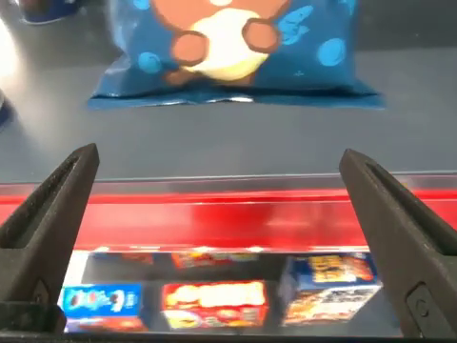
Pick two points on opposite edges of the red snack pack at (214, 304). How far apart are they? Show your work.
Actual span: about 15.8 cm
Endpoints: (162, 306), (266, 303)
Apparent span = sqrt((266 - 162)^2 + (306 - 303)^2) = 104 px
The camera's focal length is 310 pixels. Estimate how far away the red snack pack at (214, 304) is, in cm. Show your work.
Distance = focal length * actual span / apparent span = 310 * 15.8 / 104 = 47.1 cm
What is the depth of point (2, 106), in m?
0.23
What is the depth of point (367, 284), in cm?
38.9
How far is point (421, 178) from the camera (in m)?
0.18
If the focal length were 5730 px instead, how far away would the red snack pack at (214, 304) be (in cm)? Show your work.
Distance = focal length * actual span / apparent span = 5730 * 15.8 / 104 = 870.5 cm
